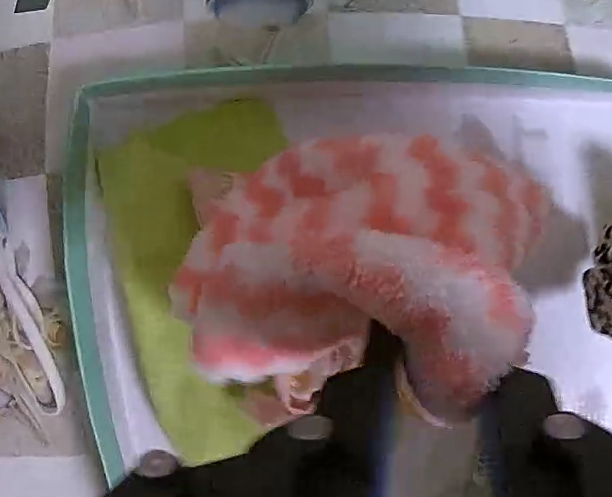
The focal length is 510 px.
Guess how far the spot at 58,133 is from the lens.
20.3 centimetres
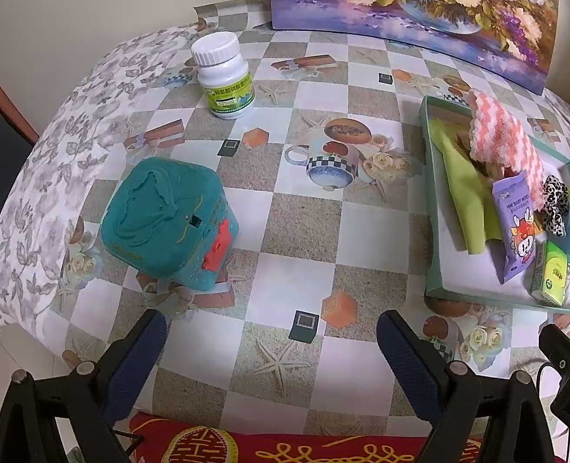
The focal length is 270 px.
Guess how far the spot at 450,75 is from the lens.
32.4 centimetres
